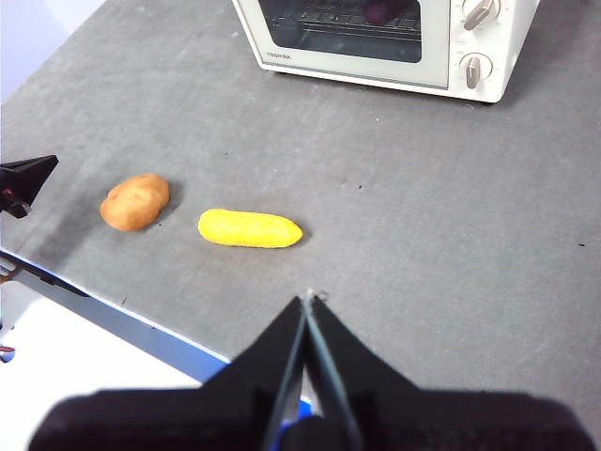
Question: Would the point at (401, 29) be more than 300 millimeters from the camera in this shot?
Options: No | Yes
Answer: Yes

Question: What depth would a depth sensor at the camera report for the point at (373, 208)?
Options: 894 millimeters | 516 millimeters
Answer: 516 millimeters

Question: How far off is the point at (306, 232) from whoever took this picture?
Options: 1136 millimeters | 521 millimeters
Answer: 521 millimeters

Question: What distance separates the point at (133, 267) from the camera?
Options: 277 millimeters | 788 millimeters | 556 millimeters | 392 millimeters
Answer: 556 millimeters

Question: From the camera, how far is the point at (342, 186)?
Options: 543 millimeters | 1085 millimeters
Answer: 543 millimeters

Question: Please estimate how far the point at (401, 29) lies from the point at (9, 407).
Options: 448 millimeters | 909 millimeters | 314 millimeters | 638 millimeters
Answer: 638 millimeters

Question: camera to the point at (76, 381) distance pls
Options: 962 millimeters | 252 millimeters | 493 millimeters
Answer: 493 millimeters

